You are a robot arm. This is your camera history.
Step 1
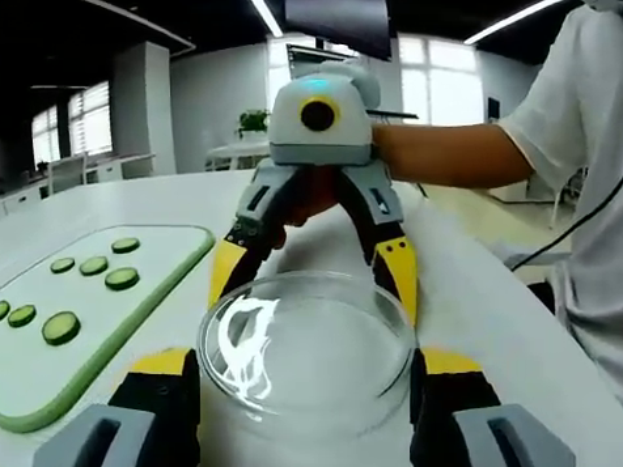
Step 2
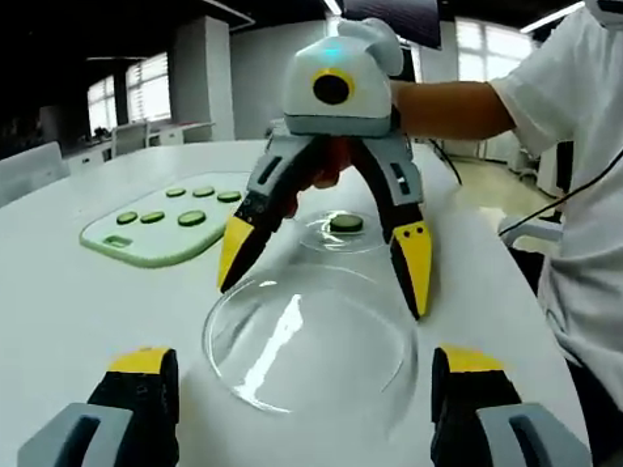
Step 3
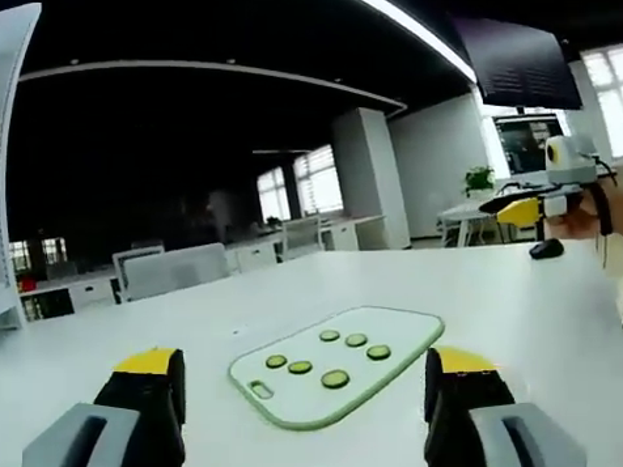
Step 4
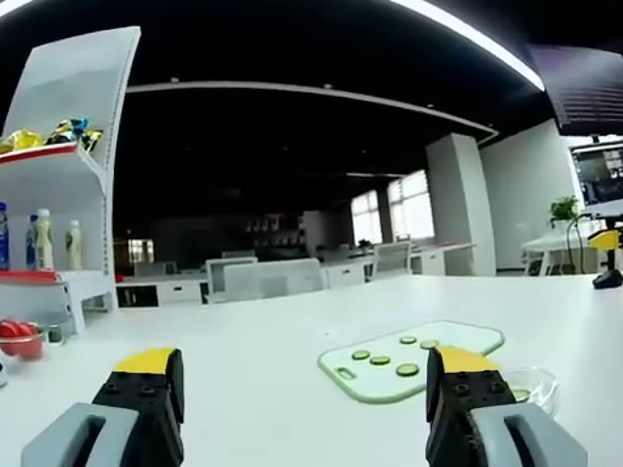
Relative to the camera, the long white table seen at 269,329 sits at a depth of twenty-five inches.
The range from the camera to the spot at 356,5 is sixty-nine inches.
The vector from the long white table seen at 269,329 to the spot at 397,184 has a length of two hundred nine inches.
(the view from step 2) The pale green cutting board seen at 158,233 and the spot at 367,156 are eight inches apart.
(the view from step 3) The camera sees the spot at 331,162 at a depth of two hundred seven inches.
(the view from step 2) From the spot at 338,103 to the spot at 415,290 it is five inches.
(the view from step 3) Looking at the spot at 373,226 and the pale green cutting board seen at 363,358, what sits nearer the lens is the pale green cutting board seen at 363,358.
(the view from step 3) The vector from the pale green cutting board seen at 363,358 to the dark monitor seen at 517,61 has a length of forty inches.
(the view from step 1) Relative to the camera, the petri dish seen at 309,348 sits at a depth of five inches.
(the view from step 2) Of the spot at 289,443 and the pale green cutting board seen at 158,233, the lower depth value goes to the spot at 289,443.
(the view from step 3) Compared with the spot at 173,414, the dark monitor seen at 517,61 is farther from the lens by twenty-one inches.
